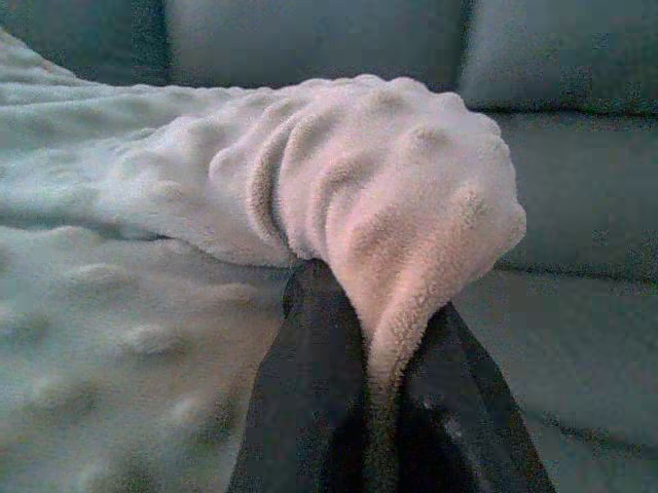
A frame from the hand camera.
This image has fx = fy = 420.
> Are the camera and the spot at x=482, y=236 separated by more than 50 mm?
yes
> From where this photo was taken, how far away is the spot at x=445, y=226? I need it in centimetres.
Estimated at 6.8 cm.
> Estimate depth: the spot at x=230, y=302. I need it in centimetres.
The camera is 9.9 cm from the spot at x=230, y=302.
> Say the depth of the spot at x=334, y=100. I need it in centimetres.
About 10.1 cm.
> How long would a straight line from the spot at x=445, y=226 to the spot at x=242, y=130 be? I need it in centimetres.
Somewhere around 7.8 cm.
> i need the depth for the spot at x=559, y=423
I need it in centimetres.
Close to 46.5 cm.
